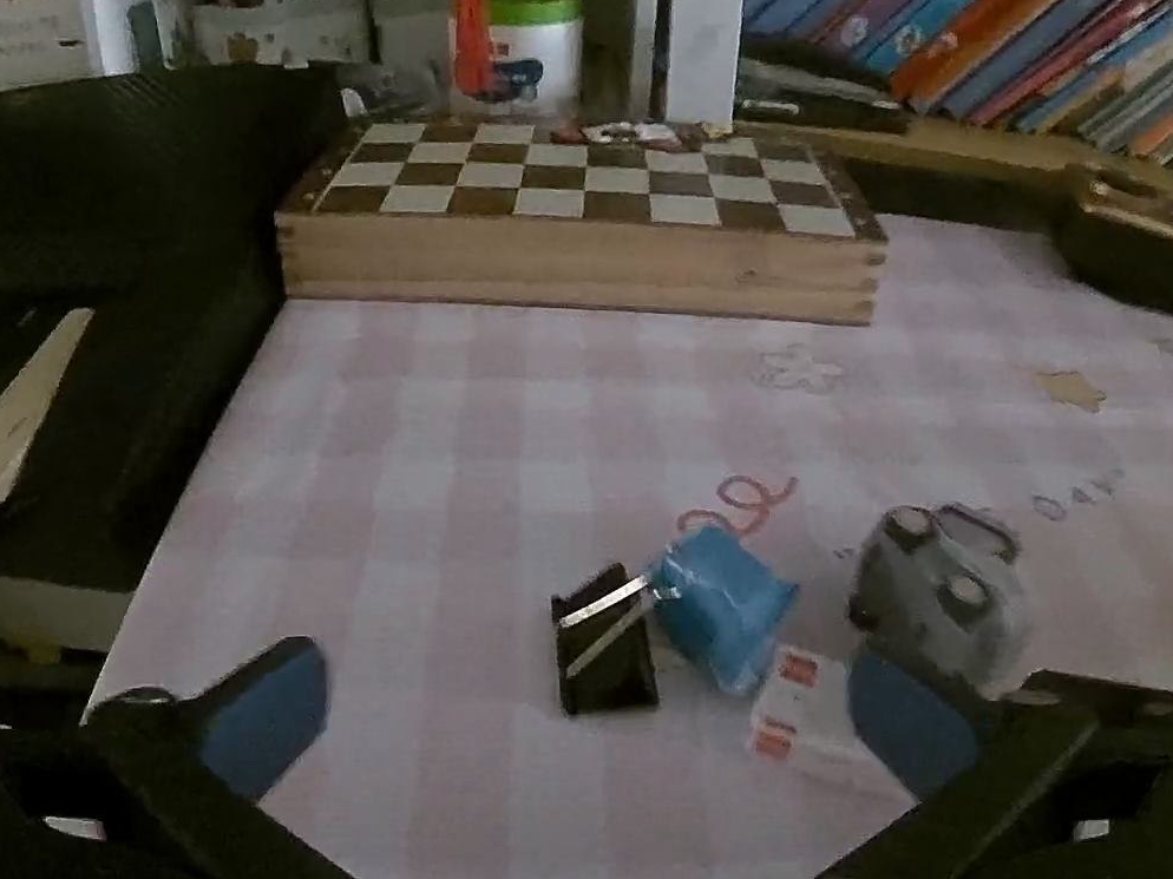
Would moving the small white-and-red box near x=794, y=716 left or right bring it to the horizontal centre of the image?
left
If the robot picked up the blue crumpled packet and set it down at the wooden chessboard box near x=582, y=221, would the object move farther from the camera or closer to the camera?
farther
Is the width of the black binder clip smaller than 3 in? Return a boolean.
true
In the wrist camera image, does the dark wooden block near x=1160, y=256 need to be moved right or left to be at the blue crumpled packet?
left
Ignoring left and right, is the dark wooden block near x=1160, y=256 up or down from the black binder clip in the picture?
up
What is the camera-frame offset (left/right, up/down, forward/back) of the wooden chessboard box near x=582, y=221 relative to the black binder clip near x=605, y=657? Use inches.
0.3 in left, 6.3 in up, 5.4 in forward
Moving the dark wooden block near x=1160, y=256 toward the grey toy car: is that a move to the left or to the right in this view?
left
